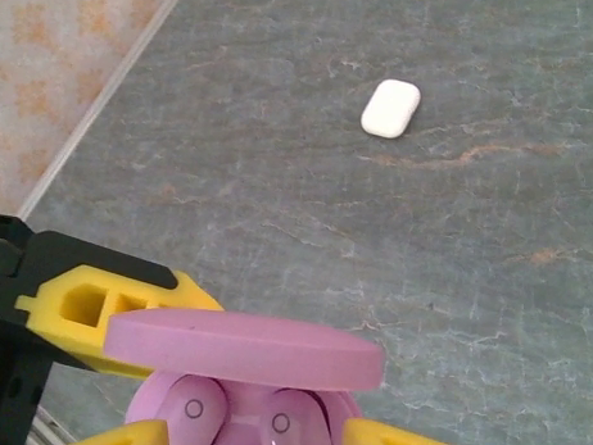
To bring the white pebble-like case at [393, 104] to the pink earbud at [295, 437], is the motion to the right or to the left in the image? -> left
Image question: is the pink earbud up or down from the white pebble-like case at [393, 104]? -> down
Is the white pebble-like case at [393, 104] under 80 mm across? -> Yes
What depth direction, closer to the camera or farther from it, takes the pink earbud to the white pebble-like case at [393, 104]? -> farther
